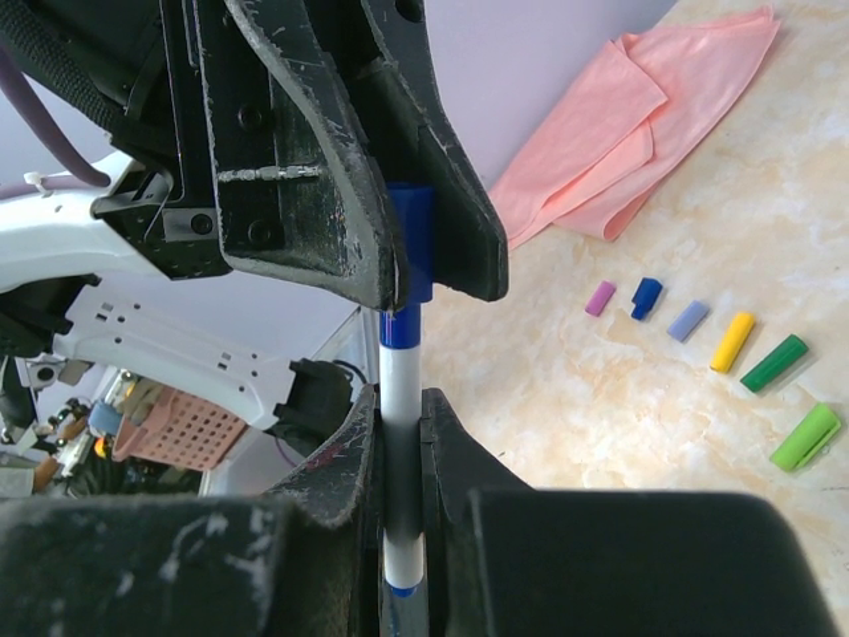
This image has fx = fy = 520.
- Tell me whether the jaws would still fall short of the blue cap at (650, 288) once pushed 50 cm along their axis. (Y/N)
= N
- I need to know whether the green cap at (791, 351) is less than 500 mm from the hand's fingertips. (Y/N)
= Y
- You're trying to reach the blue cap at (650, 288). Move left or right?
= right
